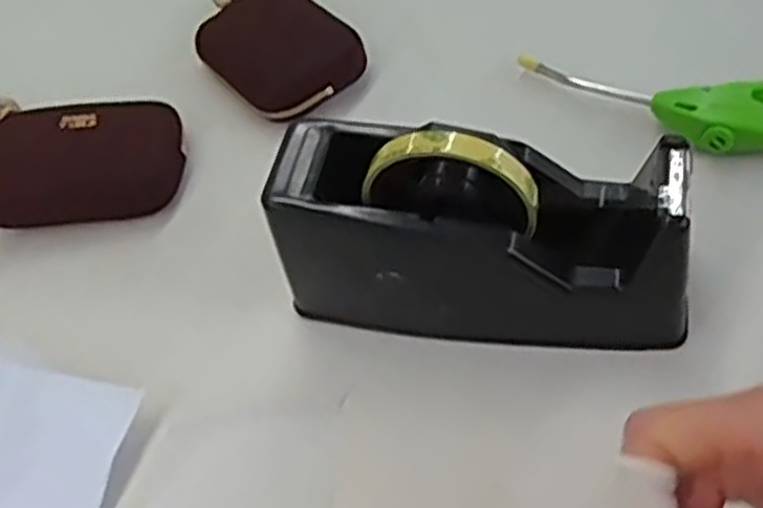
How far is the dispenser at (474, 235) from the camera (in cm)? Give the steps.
Endpoints: (260, 203), (691, 227)
Real span: about 21.3 cm
Span in pixels = sqrt((691 - 260)^2 + (227 - 203)^2) = 432 px
Focal length: about 810 px
Distance = focal length * real span / span in pixels = 810 * 21.3 / 432 = 39.9 cm
